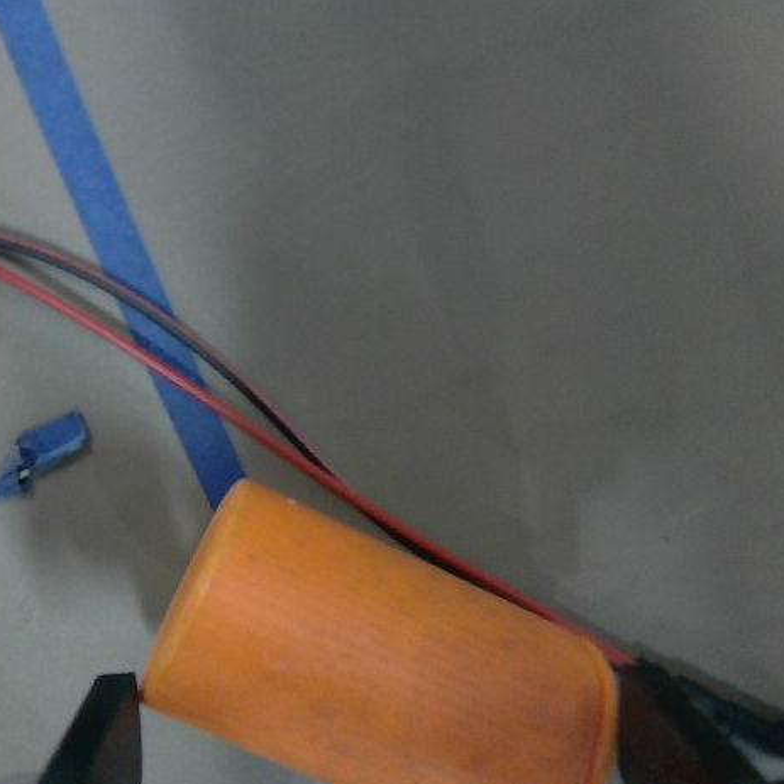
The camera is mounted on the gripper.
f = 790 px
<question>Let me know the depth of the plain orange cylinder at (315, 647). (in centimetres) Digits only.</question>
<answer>12.8</answer>
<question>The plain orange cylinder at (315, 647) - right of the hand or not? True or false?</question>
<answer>false</answer>
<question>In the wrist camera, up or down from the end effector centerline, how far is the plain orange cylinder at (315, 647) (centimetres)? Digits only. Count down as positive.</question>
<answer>-2.2</answer>
